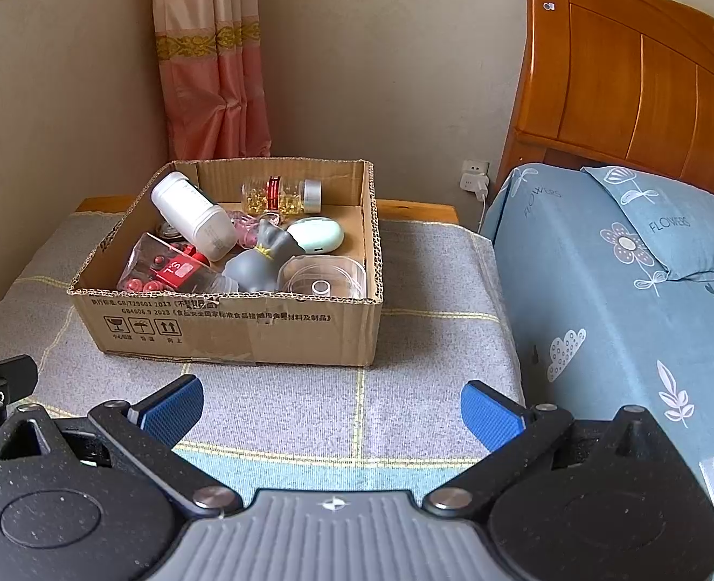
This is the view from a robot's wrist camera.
The depth gap between the pale green case @ x=317, y=236 and the farther blue flowered sheet @ x=616, y=295 is 20 cm.
In camera coordinates, the spot at x=389, y=287 has a depth of 41 cm.
Measured from the camera, the closer of the open cardboard box @ x=238, y=330 and the white bottle @ x=193, y=215 is the open cardboard box.
Weighing the wooden headboard @ x=643, y=79 against the red toy @ x=168, y=269 for camera distance, the nearer is the red toy.
The photo places the spot at x=219, y=450 at a depth of 27 cm.
